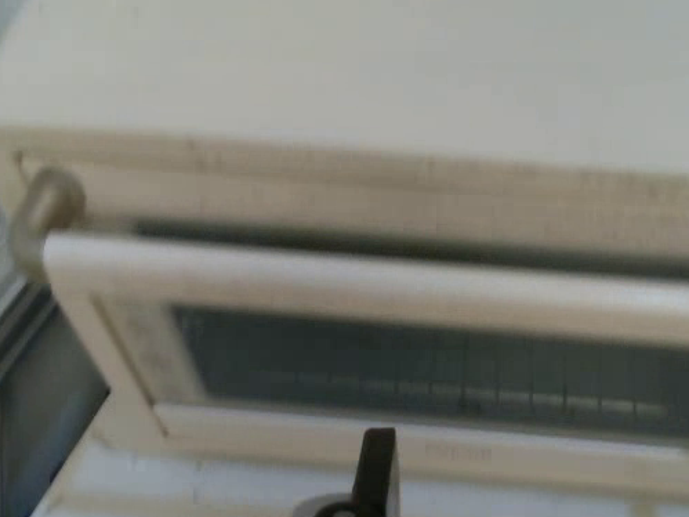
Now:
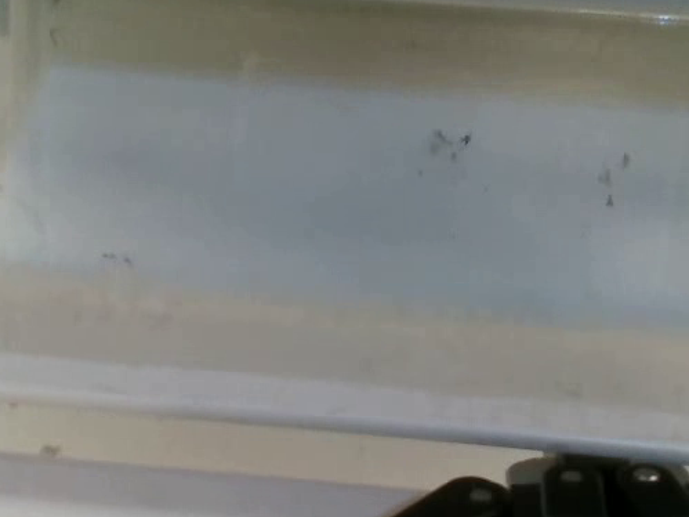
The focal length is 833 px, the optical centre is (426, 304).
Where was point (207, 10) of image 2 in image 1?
[301, 463]
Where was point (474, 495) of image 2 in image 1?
on the gripper
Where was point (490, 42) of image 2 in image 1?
[487, 486]
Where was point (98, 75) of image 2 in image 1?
[227, 510]
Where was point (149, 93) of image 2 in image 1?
out of view
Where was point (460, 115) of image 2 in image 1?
out of view
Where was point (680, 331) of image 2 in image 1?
out of view
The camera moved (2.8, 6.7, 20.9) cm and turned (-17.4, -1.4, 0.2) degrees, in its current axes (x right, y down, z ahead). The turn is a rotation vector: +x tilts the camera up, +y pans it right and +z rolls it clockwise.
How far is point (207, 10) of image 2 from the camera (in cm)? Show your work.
Match in image 1: (301, 463)
Lens distortion: small
With the camera's turn undone = (301, 463) rotated by (17.4, 1.4, -0.2) degrees = (323, 208)
Disparity in y = 208 - 10 = 198 px
Pixels from centre = 208 - 304 = -96 px
Depth = (focal length * move down - pixels from centre * move ahead) / disparity = (833 * 6.7 - (-96) * 20.9) / 198 = (5581.1 - (-2006.4)) / 198 = 7587.5 / 198 = 38.3 cm
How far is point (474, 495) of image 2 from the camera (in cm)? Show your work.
Match in image 1: it moves with the camera, so can't triangulate
Depth by eye ~ 13.3 cm
